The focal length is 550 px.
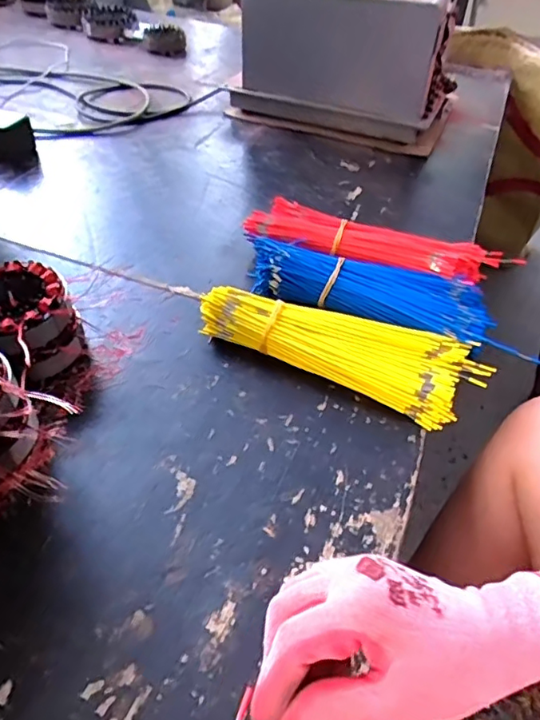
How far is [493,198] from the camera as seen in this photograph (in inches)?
50.99

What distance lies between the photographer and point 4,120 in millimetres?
751

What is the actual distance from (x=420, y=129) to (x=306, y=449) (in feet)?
1.914

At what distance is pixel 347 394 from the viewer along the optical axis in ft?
1.614

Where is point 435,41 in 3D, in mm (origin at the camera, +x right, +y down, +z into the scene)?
(236, -454, 743)

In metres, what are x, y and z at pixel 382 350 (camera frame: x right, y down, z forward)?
(0.101, -0.009, 0.491)

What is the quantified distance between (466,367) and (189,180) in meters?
0.476

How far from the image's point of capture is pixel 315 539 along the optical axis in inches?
15.71

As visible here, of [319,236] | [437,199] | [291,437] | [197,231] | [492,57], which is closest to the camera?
[291,437]

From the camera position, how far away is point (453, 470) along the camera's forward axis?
42.32 inches

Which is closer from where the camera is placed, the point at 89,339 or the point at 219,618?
the point at 219,618

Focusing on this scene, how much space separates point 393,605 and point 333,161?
67.8 cm

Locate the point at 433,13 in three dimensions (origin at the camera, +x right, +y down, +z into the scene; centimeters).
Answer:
(22.0, -46.7, 70.1)

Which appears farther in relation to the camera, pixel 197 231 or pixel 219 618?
pixel 197 231

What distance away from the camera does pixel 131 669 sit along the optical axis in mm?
345

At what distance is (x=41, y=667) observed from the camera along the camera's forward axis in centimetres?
34.7

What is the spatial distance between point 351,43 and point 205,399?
2.080 ft

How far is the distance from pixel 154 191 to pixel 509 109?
0.879m

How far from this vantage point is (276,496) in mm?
423

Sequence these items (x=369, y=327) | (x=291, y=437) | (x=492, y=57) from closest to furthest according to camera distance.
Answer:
(x=291, y=437), (x=369, y=327), (x=492, y=57)

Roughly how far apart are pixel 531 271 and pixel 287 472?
1.335m

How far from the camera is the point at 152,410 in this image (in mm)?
477

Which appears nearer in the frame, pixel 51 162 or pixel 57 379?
pixel 57 379
